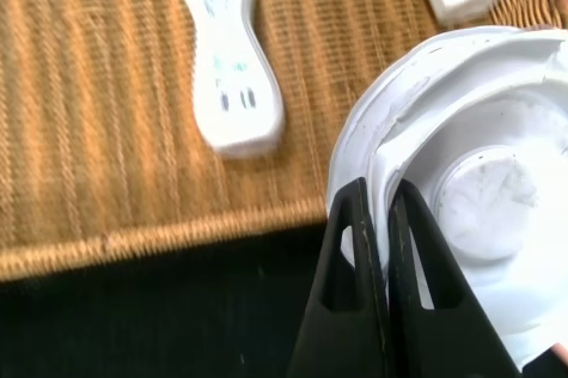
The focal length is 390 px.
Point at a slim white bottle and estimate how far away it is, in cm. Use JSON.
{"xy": [230, 65], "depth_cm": 20.7}
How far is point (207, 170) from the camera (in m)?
0.232
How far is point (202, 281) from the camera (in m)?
0.230
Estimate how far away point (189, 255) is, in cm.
23.0
